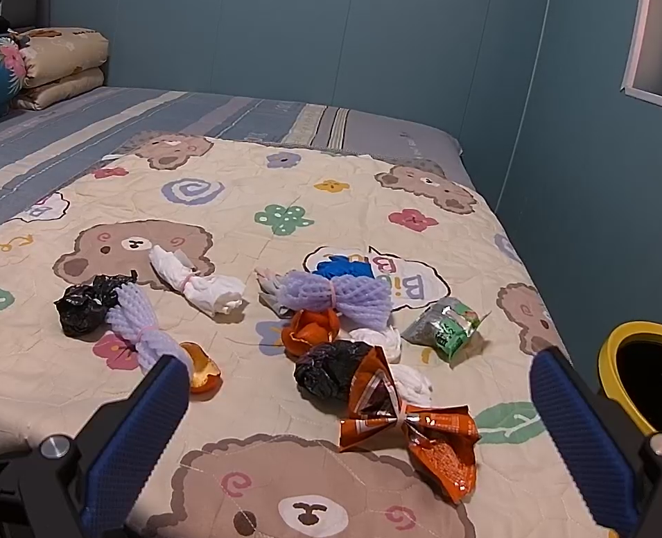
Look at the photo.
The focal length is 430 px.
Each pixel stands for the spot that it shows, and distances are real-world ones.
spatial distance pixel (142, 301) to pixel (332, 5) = 66 inches
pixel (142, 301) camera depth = 17 inches
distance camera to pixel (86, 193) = 27 inches
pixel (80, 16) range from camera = 67 inches
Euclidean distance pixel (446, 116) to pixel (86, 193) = 62 inches
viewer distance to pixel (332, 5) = 63 inches
